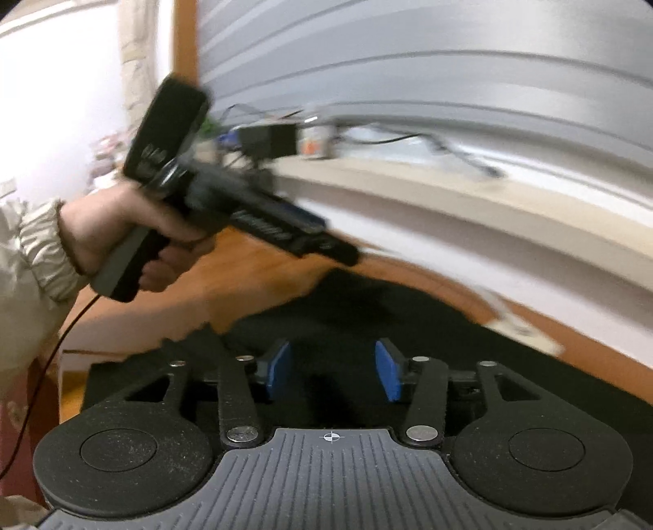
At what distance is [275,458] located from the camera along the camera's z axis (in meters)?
0.050

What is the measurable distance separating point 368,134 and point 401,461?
48.8cm

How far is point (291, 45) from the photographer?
52.6 cm

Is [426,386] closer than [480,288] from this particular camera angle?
Yes

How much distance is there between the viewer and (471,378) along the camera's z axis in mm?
84

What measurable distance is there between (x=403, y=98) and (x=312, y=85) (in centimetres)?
23.6

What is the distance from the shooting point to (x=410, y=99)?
15.29 inches

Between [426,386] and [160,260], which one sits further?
[160,260]

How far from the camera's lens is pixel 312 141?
0.467 metres

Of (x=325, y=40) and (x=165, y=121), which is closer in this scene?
(x=165, y=121)

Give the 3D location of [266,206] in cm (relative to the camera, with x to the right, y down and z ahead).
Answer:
(-4.0, -4.3, 17.7)

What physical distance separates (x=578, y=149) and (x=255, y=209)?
34.5 centimetres

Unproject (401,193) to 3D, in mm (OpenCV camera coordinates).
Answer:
(77, -95, 325)

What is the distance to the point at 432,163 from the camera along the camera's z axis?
377mm

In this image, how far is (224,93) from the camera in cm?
82.7

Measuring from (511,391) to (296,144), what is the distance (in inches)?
20.13

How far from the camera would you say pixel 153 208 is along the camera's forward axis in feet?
0.600

